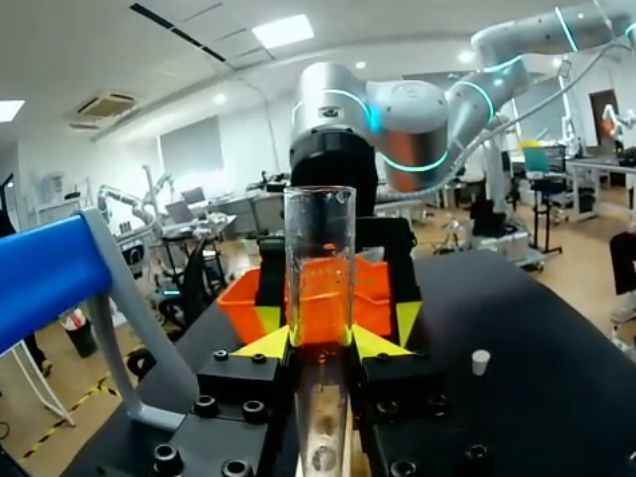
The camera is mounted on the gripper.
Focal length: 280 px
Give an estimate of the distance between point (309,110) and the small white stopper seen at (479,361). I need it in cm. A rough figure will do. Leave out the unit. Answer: 35
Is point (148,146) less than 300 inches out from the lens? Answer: yes
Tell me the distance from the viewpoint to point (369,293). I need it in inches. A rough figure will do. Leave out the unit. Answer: 20
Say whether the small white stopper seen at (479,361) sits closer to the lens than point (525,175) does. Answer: yes
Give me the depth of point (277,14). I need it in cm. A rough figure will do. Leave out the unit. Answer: 211
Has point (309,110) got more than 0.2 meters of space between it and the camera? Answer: yes
